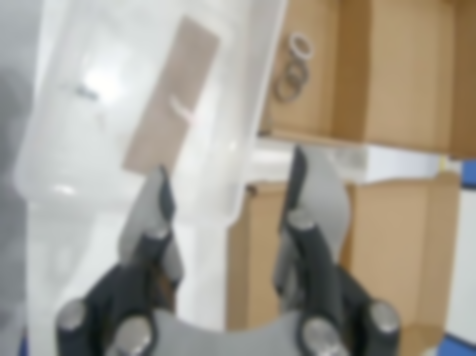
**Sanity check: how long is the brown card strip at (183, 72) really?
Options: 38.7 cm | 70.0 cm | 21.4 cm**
21.4 cm

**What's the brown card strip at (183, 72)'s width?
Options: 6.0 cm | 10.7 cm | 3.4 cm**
6.0 cm

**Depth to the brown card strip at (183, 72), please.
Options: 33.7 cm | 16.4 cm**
33.7 cm

